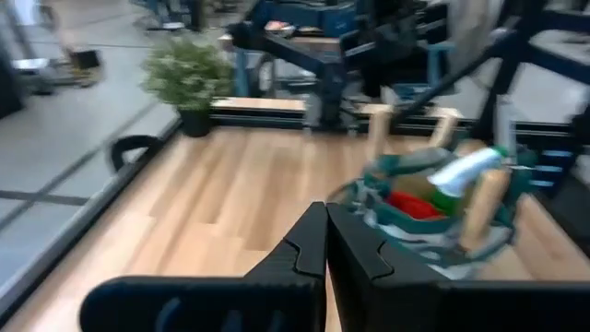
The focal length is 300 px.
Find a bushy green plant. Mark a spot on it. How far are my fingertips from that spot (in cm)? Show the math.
Where the fingertips would meet: pixel (324, 220), depth ≈ 11.0 cm
Bushy green plant: pixel (187, 67), depth ≈ 56.5 cm
Ahead = object depth - fingertip depth = 56.5 - 11.0 = 45.5 cm
Right of the fingertips ≈ -21.9 cm
Down from the fingertips ≈ -21.1 cm
Total distance = √(ahead² + right² + down²) = √(45.5² + (-21.9)² + (-21.1)²) = 54.7 cm
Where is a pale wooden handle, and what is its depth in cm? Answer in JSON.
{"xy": [492, 185], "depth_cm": 26.0}
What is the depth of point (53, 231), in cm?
161.2
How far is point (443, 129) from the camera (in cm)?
42.7
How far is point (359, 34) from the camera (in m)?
0.517
